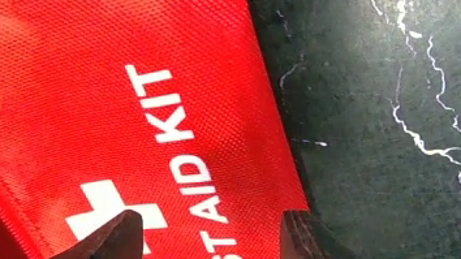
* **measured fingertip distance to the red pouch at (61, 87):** 5.9 centimetres
